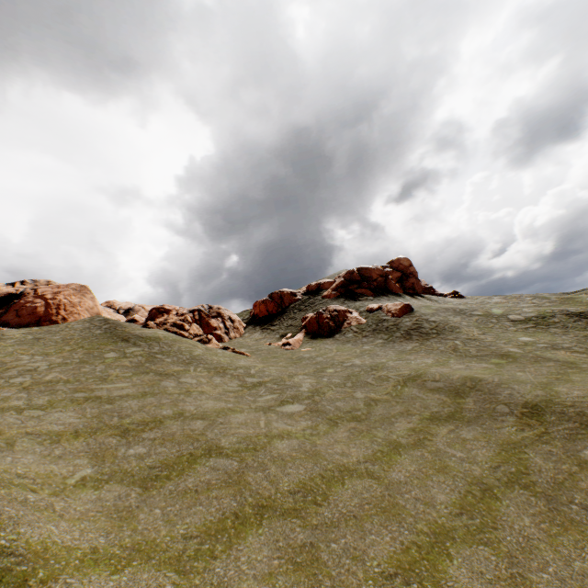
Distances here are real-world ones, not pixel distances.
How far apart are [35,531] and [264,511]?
4.96 meters

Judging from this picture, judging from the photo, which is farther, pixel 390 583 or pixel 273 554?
pixel 273 554

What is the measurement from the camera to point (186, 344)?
24.6 metres

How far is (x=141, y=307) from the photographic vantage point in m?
68.9

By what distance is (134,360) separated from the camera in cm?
1980

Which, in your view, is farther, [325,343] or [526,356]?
[325,343]

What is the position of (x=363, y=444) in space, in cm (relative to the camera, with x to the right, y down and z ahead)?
(280, 607, 1188)

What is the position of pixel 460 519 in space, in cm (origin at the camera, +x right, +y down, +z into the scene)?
(446, 603, 786)

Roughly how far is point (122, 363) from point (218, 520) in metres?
14.9

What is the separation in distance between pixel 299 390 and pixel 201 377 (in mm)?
6296

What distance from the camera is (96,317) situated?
31.9 m

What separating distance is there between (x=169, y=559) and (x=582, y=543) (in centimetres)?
963

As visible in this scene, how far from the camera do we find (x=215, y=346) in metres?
27.4

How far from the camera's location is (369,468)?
400 inches

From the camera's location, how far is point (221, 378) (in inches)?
752

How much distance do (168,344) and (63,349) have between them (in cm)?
691

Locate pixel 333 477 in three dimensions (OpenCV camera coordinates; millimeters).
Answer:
(1295, 5937, 9523)

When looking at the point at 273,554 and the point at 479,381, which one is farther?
the point at 479,381

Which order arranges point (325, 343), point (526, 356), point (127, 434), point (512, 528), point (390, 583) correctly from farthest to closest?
point (325, 343), point (526, 356), point (127, 434), point (512, 528), point (390, 583)

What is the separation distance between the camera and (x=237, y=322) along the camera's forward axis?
135 feet

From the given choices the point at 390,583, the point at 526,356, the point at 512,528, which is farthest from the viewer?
the point at 526,356

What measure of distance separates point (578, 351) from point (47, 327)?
44.2 m

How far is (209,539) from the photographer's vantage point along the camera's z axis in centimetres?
691
